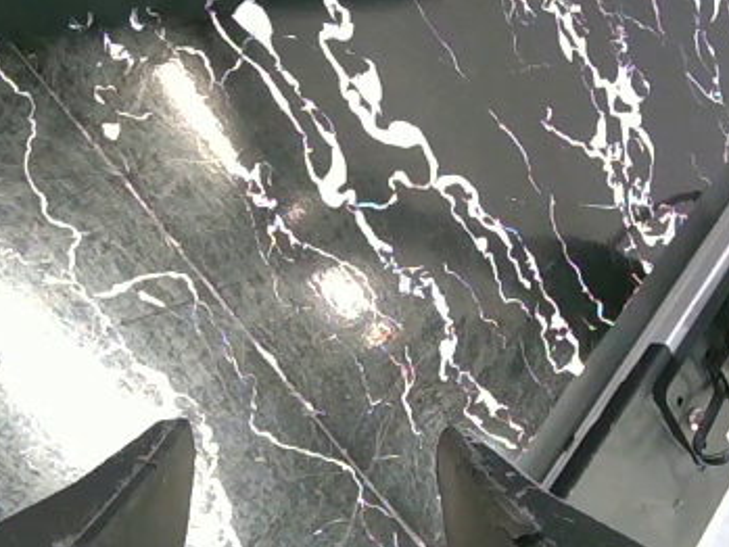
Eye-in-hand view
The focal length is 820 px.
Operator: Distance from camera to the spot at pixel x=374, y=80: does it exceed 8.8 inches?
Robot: yes
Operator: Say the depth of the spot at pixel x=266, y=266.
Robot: 13.5 inches
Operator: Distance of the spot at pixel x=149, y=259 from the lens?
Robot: 12.3 inches
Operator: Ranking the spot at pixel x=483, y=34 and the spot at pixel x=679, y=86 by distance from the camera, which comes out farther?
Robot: the spot at pixel x=679, y=86
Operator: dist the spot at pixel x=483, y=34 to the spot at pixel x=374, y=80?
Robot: 3.0 inches
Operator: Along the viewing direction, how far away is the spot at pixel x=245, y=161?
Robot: 13.3 inches
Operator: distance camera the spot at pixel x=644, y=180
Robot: 19.6 inches
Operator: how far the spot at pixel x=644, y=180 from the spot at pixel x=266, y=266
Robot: 10.4 inches
